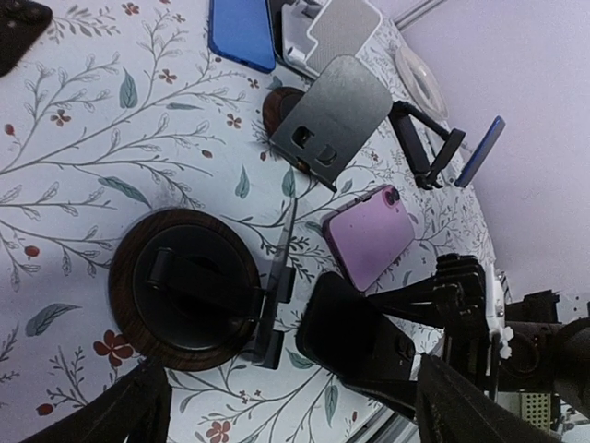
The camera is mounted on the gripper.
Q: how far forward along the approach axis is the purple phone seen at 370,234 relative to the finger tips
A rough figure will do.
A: 196 mm
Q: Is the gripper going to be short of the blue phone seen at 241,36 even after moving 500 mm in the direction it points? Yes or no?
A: no
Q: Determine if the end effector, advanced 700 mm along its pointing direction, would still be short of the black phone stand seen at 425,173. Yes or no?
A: no
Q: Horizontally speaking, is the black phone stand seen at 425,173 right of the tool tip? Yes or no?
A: yes
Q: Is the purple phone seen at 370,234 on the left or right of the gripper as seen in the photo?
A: right
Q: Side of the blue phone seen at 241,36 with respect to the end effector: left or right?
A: left
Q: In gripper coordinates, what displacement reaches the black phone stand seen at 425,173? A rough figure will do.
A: 198 mm right, 42 mm down, 364 mm forward
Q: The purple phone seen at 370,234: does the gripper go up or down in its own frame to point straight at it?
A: down
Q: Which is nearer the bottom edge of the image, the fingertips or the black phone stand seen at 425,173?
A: the fingertips
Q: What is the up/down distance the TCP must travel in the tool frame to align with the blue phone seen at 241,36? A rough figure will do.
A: 129 mm up
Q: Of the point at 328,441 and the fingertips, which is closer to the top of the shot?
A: the fingertips
